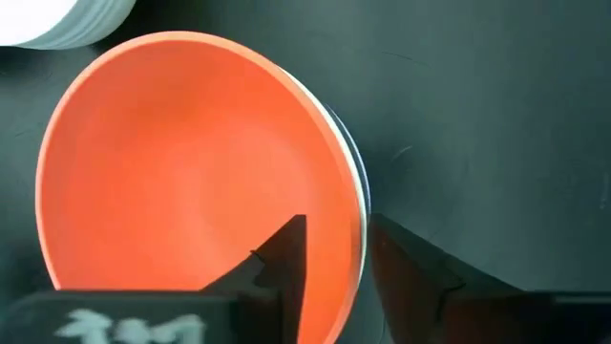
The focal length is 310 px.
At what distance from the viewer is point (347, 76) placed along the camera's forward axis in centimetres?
21.1

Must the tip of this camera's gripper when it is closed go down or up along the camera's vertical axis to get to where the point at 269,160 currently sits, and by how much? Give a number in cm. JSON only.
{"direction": "up", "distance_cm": 2.6}

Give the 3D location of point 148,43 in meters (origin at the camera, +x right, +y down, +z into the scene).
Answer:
(-0.060, -0.049, 0.116)

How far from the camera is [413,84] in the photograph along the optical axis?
0.203 metres

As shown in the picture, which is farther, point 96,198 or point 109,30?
point 109,30

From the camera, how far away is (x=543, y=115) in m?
0.190

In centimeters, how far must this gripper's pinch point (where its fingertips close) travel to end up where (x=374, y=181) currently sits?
11.4

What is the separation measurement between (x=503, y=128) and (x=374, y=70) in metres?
0.090

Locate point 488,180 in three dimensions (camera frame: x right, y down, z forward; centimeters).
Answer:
(11.9, 0.4, 20.1)

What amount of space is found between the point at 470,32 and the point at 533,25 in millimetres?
35

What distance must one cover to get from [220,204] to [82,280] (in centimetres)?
7.5

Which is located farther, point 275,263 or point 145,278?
point 145,278

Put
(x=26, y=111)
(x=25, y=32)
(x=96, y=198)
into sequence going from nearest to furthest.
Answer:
(x=96, y=198) < (x=25, y=32) < (x=26, y=111)

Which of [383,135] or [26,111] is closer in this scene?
[383,135]

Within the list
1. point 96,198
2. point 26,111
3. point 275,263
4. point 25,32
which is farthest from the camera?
point 26,111

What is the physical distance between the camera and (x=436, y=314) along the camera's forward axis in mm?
58

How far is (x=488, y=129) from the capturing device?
19.7 cm

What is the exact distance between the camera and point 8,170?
11.08 inches

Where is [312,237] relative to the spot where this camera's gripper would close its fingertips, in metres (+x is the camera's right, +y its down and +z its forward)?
(-0.007, 0.014, 0.048)

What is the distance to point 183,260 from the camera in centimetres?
17.8

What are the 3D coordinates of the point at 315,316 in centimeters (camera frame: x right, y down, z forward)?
(0.4, 5.8, 12.6)

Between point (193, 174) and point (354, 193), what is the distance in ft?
0.362

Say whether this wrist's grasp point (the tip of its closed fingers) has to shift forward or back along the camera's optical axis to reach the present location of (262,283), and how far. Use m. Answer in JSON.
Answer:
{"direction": "back", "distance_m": 0.049}

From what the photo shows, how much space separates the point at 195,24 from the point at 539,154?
0.253 metres

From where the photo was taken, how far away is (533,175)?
7.68 inches

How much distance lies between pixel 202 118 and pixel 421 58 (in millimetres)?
142

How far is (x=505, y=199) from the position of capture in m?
0.200
